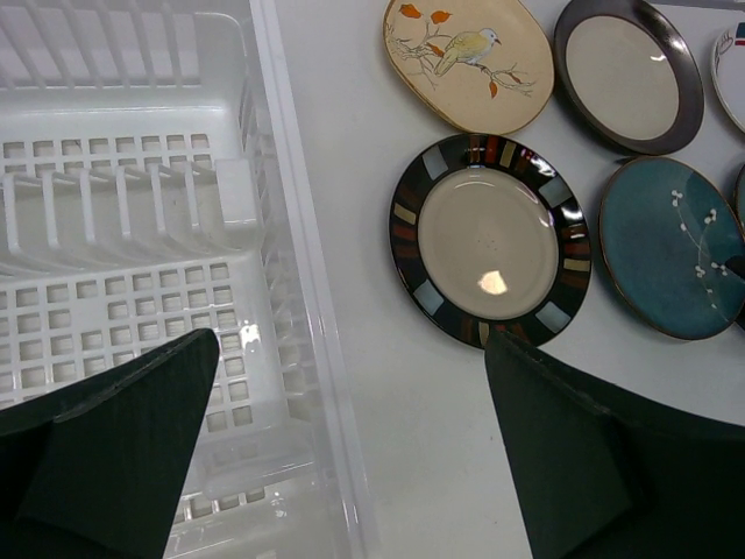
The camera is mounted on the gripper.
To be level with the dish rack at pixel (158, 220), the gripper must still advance 19.3 cm.
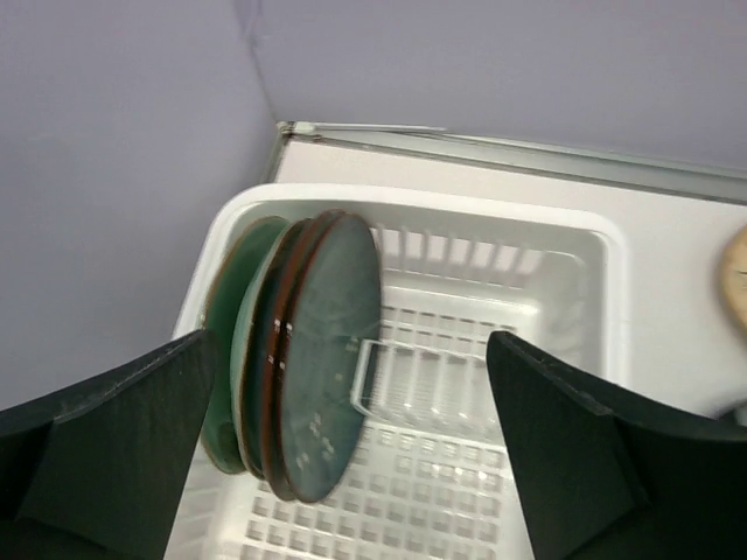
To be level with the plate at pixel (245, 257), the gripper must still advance 12.5 cm.
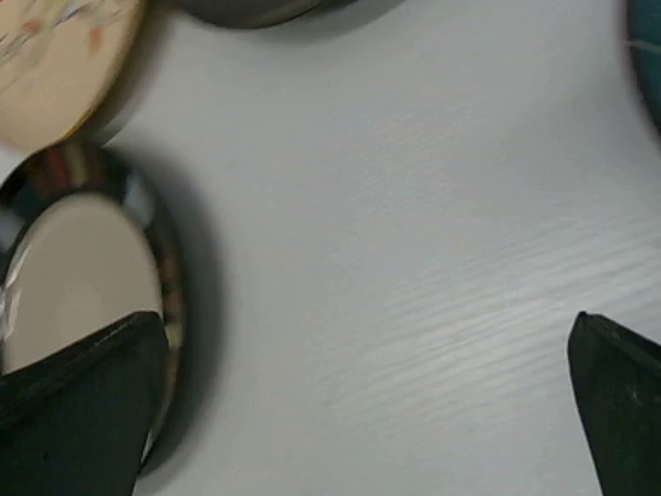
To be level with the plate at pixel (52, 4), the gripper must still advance 33.3 cm.
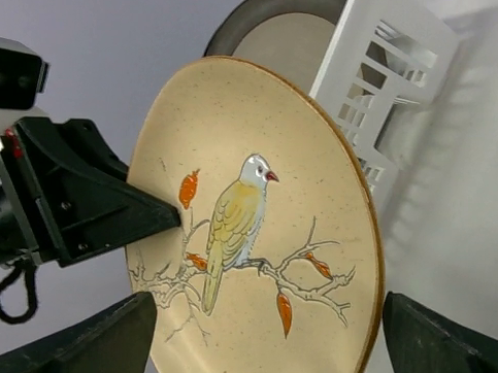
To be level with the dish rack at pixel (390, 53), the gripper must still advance 31.1 cm.
